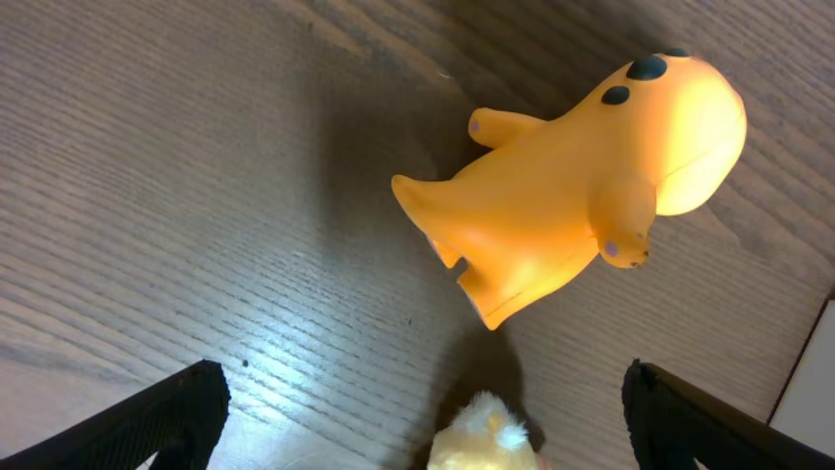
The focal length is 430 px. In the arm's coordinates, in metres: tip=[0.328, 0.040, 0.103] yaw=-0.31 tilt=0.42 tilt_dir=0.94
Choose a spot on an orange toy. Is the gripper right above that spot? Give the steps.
Orange toy: pixel (555, 201)
Spot straight below the gripper: (385, 291)
Offset right in the picture ≈ 0.056 m
Offset up in the picture ≈ 0.043 m
Picture right, in the arm's axes = (cos(yaw), sin(yaw)) = (cos(-0.31), sin(-0.31)) = (0.952, -0.305)
Picture up, in the arm's axes = (-sin(yaw), cos(yaw)) = (0.305, 0.952)
Move = offset right · picture right + offset up · picture up = 0.056 · (0.952, -0.305) + 0.043 · (0.305, 0.952) = (0.066, 0.024) m
New position = tip + move = (0.328, 0.040) + (0.066, 0.024) = (0.394, 0.064) m
Length of the move = √(0.066² + 0.024²) = 0.070 m
Lined up (within 0.02 m)? 0.070 ≥ 0.02, so no
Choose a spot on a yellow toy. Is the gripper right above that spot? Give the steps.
Yellow toy: pixel (483, 443)
Spot straight below the gripper: (385, 291)
Offset right in the picture ≈ 0.038 m
Offset up in the picture ≈ -0.055 m
Picture right, in the arm's axes = (cos(yaw), sin(yaw)) = (cos(-0.31), sin(-0.31)) = (0.952, -0.305)
Picture up, in the arm's axes = (-sin(yaw), cos(yaw)) = (0.305, 0.952)
Move = offset right · picture right + offset up · picture up = 0.038 · (0.952, -0.305) + (-0.055) · (0.305, 0.952) = (0.019, -0.064) m
New position = tip + move = (0.328, 0.040) + (0.019, -0.064) = (0.347, -0.024) m
Length of the move = √(0.019² + (-0.064)²) = 0.067 m
Lined up (within 0.02 m)? 0.067 ≥ 0.02, so no
